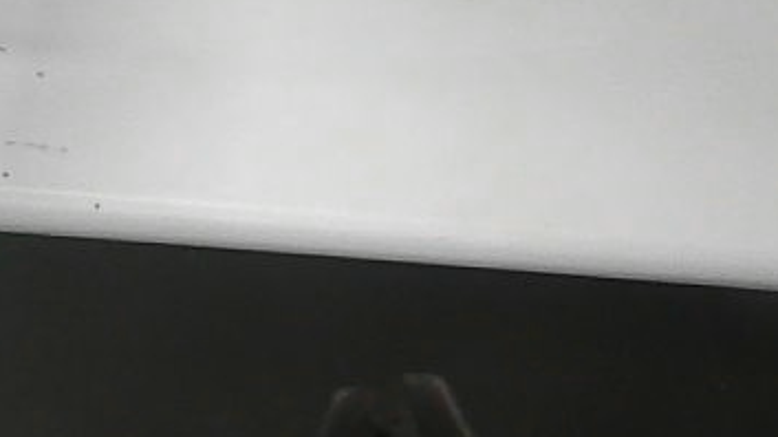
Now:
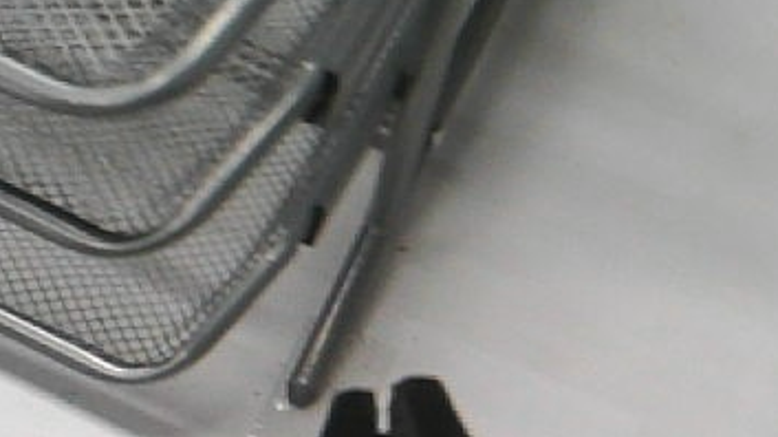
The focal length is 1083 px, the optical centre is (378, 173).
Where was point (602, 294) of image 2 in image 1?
out of view
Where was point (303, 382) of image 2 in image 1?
out of view
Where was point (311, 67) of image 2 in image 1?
out of view
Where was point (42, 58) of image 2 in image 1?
out of view
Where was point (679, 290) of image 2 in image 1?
out of view
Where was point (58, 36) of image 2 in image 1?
out of view
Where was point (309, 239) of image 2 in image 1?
out of view
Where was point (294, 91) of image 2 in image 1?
out of view
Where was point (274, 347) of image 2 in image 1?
out of view
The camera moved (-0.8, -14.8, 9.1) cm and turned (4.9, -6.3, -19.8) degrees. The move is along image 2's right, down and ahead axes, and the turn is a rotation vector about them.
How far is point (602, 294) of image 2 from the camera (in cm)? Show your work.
In image 1: out of view, so can't triangulate
Estimated depth ≈ 34.0 cm
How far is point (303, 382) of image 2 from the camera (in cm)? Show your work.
In image 1: out of view, so can't triangulate
Estimated depth ≈ 31.2 cm
